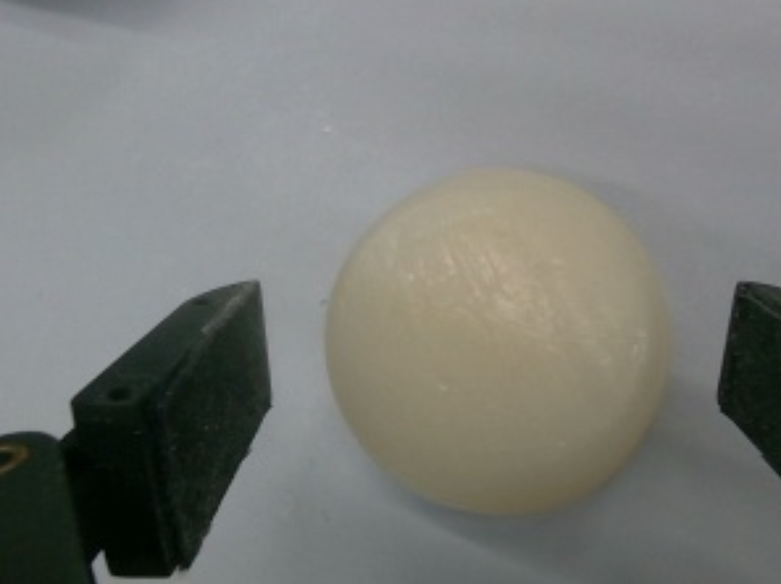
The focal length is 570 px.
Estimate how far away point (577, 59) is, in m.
0.154
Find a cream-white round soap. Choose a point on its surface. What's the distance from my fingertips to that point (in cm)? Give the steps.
Where the fingertips would meet: pixel (494, 314), depth ≈ 11.2 cm
Cream-white round soap: pixel (498, 327), depth ≈ 10.0 cm
Forward = object depth − fingertip depth = 10.0 − 11.2 = -1.2 cm
Right of the fingertips ≈ 0.0 cm
Down from the fingertips ≈ 0.2 cm
Total distance = √(forward² + right² + down²) = √((-1.2)² + 0.0² + 0.2²) = 1.2 cm
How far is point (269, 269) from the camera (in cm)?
15.4
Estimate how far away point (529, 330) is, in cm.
9.9
